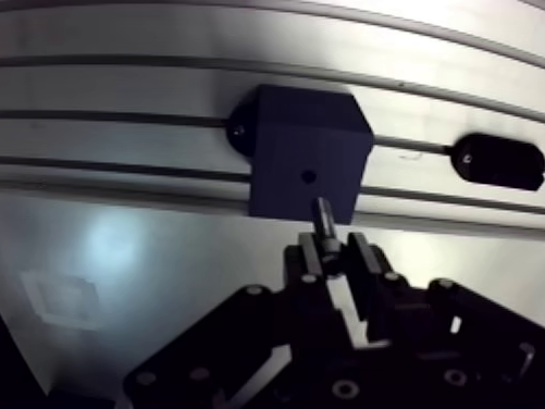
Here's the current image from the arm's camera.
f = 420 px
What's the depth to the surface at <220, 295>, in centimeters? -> 43 centimeters
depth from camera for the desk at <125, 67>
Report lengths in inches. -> 12 inches
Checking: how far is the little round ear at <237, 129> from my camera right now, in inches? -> 13 inches
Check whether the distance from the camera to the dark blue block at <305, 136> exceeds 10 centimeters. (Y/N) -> Y
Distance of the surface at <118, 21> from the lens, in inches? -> 11 inches
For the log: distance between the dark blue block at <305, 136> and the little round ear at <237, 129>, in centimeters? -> 8 centimeters
